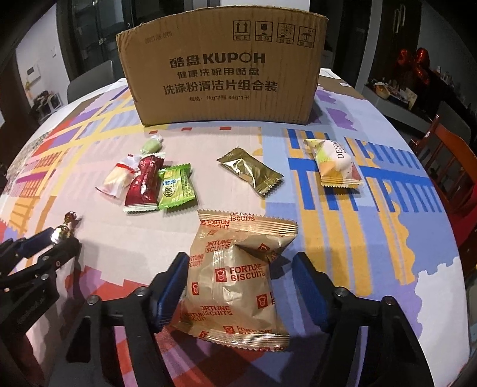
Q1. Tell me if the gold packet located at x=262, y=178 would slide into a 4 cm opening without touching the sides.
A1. Yes.

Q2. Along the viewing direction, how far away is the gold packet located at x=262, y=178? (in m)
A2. Somewhere near 0.154 m.

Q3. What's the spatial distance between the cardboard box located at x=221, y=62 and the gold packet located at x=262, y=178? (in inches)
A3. That's roughly 5.2 in.

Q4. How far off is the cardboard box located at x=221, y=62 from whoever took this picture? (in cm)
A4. I'd estimate 15.0 cm.

